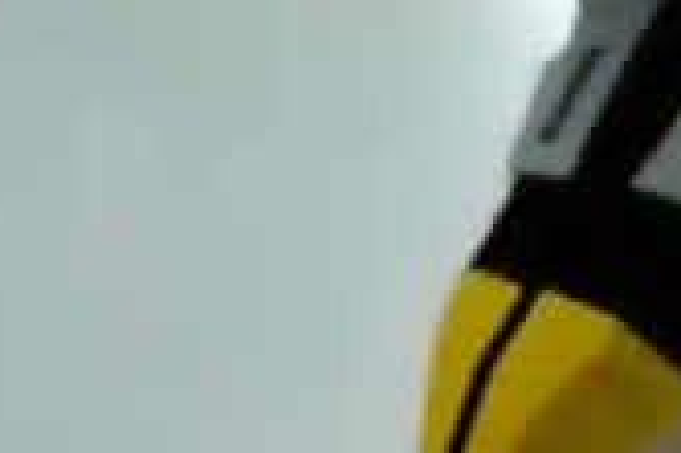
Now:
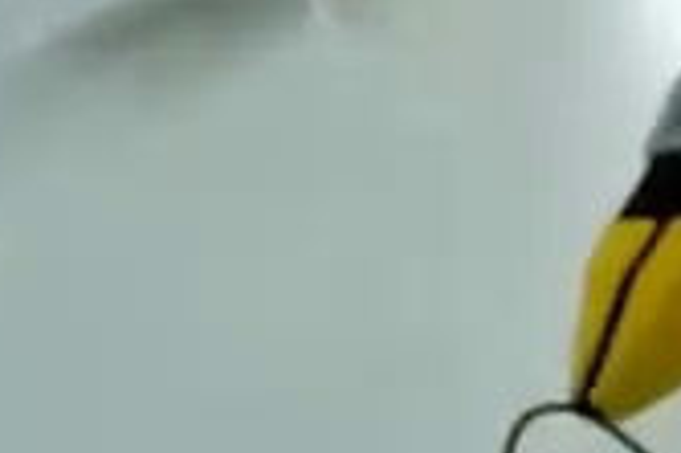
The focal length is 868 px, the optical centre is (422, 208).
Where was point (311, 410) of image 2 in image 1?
[120, 282]
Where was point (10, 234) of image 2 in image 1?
out of view
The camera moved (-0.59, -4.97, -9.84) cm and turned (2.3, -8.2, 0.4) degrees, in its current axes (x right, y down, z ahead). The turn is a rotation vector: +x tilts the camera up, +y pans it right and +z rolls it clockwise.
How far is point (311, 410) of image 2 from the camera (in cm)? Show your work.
Same point in image 1: (120, 282)
Lens distortion: too large to triangulate
Depth by eye ≈ 33.8 cm
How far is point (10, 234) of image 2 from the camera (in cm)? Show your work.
Same point in image 1: out of view, so can't triangulate
Depth by eye ≈ 49.4 cm
